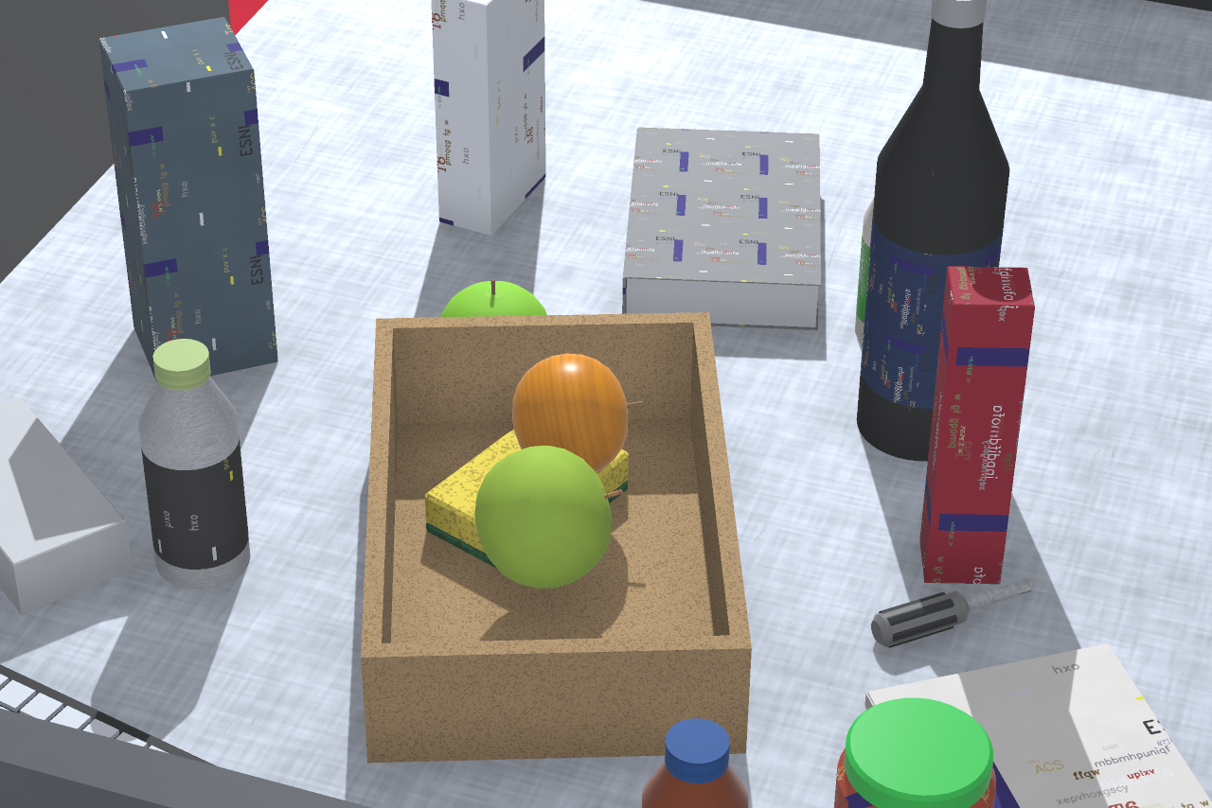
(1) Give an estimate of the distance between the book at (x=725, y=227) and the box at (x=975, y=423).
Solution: Around 0.35 m, point to point.
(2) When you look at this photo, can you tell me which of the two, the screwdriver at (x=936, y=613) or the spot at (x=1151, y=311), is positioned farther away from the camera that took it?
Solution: The spot at (x=1151, y=311), I'd say.
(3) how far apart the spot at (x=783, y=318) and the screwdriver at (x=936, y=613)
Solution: Roughly 0.30 m.
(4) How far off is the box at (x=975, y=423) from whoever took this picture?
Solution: Somewhere near 1.47 m.
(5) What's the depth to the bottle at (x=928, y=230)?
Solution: Roughly 1.53 m from the viewpoint.
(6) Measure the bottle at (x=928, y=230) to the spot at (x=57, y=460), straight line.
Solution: Around 0.52 m.
